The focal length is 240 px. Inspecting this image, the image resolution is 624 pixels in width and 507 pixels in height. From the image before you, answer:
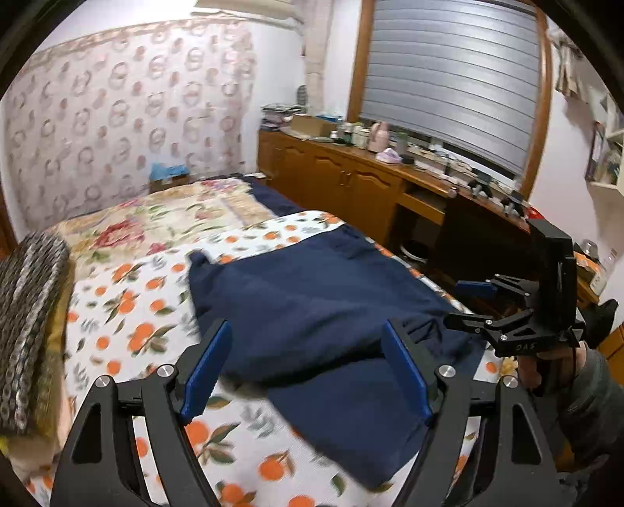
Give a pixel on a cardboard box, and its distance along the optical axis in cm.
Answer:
(312, 124), 160.5 cm

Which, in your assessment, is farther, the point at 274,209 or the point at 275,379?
the point at 274,209

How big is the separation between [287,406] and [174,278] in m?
0.234

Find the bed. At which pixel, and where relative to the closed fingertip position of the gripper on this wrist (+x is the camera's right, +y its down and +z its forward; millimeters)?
[128,312], offset (-232, 31, 116)

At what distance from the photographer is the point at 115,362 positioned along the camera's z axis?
189mm

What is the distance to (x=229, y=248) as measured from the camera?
38.2cm

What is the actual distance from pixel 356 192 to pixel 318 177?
35.7 cm

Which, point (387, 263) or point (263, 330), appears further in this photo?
point (387, 263)

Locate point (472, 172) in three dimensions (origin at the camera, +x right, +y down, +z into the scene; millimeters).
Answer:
(1013, -547, 1134)

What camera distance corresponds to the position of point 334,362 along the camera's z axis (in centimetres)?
22.3

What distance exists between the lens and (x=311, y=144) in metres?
1.600

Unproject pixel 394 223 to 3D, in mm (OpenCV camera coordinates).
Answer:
(529, -231, 1358)

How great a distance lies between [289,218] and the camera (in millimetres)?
484

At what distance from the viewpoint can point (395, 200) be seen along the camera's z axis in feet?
4.132

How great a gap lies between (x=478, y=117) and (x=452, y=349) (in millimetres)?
1570

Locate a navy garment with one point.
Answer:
(312, 296)

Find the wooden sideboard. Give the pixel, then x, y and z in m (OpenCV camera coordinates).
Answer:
(351, 172), at (0.285, -0.567, 1.423)

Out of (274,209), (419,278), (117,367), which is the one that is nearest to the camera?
(117,367)

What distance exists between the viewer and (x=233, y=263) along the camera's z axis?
1.068 ft

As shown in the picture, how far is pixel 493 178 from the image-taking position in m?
1.094

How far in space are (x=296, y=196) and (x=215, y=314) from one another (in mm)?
1781
